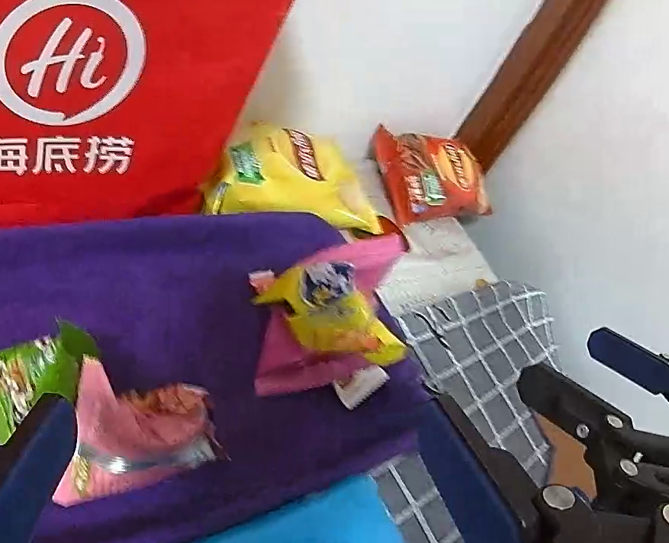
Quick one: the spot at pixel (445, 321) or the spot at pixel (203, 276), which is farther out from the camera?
The spot at pixel (445, 321)
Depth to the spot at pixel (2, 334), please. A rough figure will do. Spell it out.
Two hundred twenty-nine millimetres
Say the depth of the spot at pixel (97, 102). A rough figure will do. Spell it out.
Two hundred eighteen millimetres
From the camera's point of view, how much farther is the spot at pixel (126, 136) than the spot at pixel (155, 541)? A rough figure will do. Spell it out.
Sixty-seven millimetres
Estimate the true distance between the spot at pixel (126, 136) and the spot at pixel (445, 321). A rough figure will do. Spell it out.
Three hundred twenty-three millimetres
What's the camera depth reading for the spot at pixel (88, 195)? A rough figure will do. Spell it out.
Two hundred sixty-four millimetres
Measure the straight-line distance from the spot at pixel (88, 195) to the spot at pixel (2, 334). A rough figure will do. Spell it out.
One hundred four millimetres
